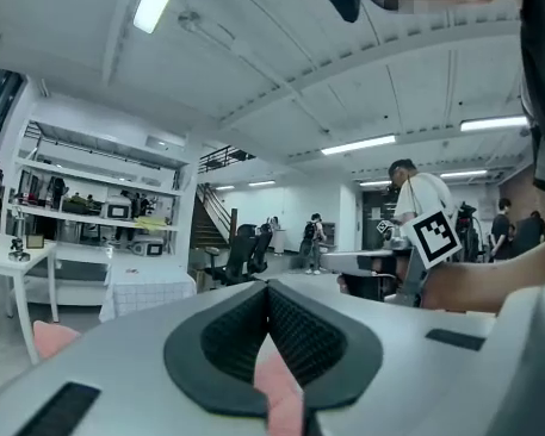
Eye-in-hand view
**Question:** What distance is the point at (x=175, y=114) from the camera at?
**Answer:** 2.24 m

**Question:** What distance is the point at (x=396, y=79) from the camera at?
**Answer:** 1.51 m

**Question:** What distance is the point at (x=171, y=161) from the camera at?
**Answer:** 2.02 m

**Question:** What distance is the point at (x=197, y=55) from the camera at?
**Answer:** 1.39 m

